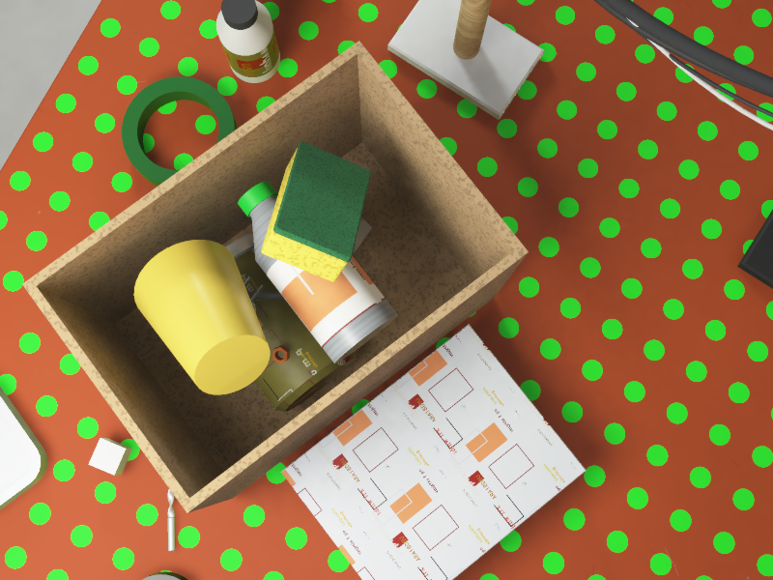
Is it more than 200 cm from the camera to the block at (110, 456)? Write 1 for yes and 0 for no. 0
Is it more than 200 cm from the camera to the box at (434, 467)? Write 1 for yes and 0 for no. 0
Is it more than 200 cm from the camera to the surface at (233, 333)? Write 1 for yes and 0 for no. 0
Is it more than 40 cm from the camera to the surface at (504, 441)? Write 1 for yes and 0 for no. 1
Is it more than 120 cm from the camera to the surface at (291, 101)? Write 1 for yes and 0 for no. 0
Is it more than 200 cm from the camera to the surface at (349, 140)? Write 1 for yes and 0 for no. 0
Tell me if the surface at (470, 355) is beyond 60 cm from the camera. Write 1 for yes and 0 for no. 1
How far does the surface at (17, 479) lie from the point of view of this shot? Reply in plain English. The distance from the camera to the surface at (17, 479) is 90.9 cm.
